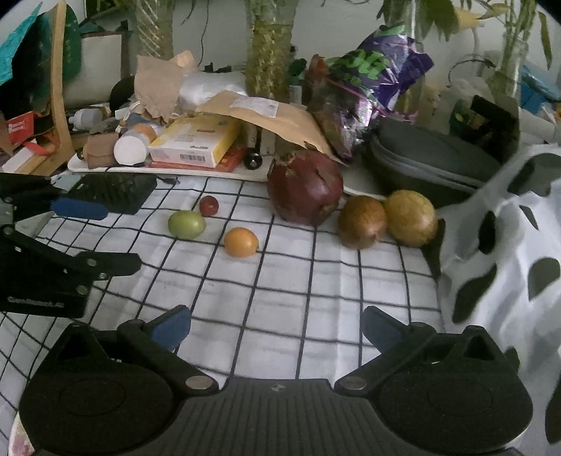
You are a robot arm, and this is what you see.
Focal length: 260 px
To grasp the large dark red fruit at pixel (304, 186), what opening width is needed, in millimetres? The large dark red fruit at pixel (304, 186): about 75 millimetres.
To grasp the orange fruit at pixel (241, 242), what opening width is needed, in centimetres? Best guess: 3.3 centimetres.
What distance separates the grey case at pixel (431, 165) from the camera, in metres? 0.239 metres or so.
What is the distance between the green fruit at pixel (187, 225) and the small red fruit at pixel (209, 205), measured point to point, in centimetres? I'd say 4.0 centimetres.
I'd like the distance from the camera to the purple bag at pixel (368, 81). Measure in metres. Somewhere near 0.269 metres.
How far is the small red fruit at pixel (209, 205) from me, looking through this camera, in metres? It's roughly 0.272 metres from the lens.
